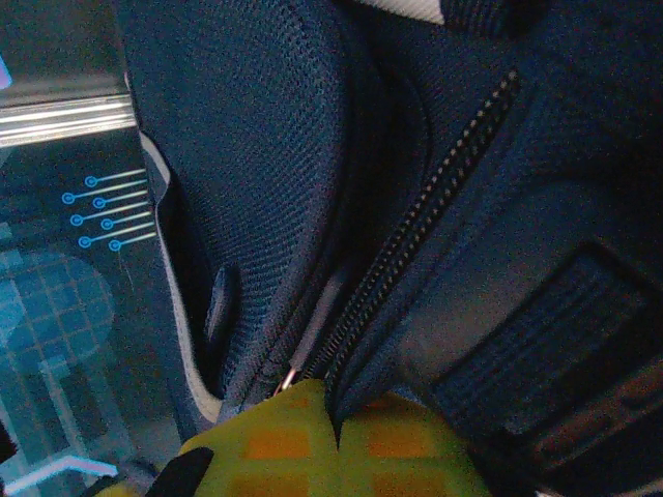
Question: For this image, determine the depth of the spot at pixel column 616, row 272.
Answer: approximately 4.9 cm

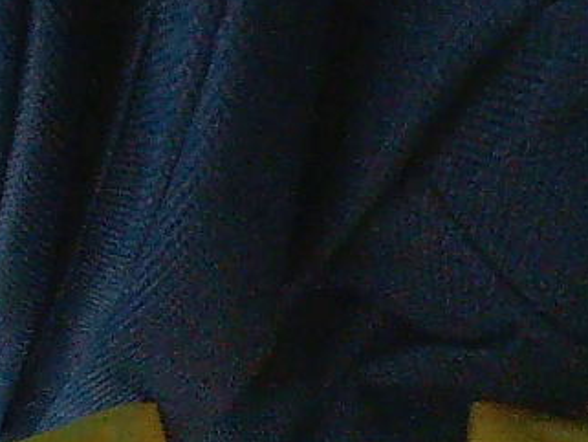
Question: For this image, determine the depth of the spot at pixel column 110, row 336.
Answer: approximately 9.1 cm

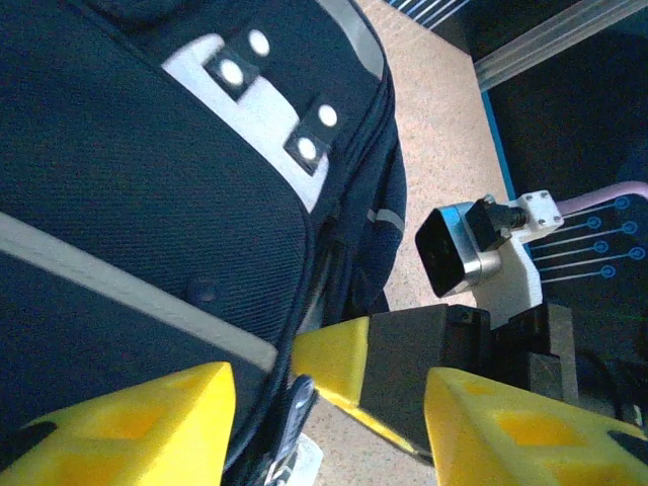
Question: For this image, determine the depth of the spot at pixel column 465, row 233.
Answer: approximately 20.1 cm

